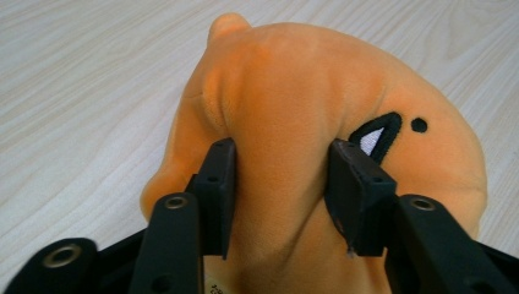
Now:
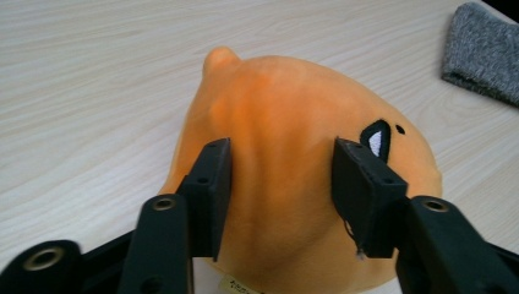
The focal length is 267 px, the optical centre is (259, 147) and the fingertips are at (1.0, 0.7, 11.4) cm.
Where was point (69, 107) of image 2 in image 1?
[74, 92]
